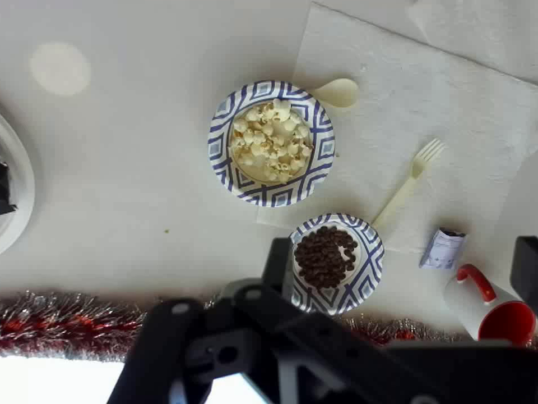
The small packet measures 50 mm across.
Looking through the camera, the fork is about 578 mm away.
From the lens, the small packet is about 605 mm away.
